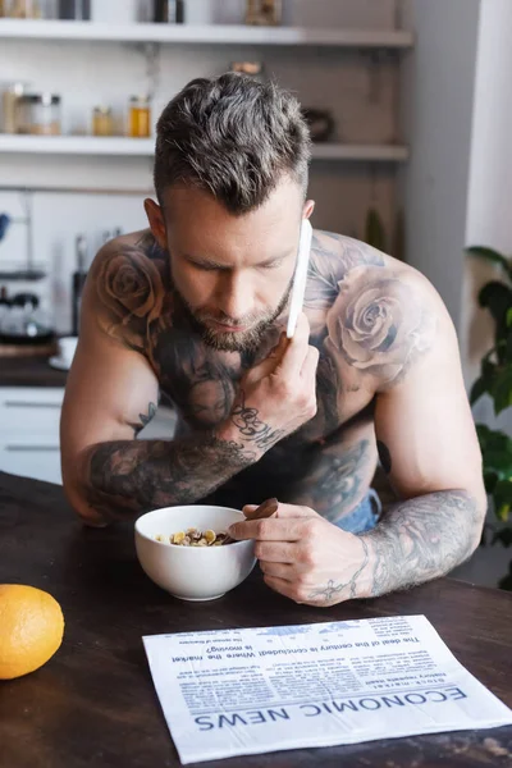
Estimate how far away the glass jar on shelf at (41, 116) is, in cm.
266.0
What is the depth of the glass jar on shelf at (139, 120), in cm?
268.9
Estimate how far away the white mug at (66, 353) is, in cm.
250.2
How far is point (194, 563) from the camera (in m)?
0.962
